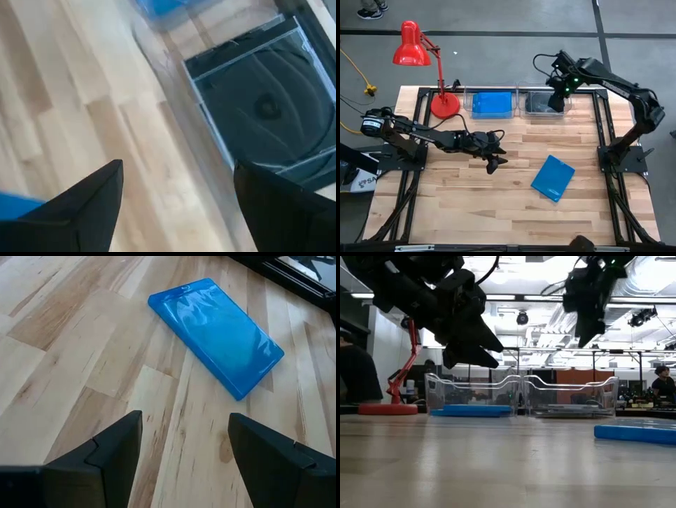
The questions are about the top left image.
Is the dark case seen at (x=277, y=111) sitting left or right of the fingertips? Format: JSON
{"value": "right"}
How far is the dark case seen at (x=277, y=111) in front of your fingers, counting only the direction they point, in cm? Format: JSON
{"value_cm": 14.5}
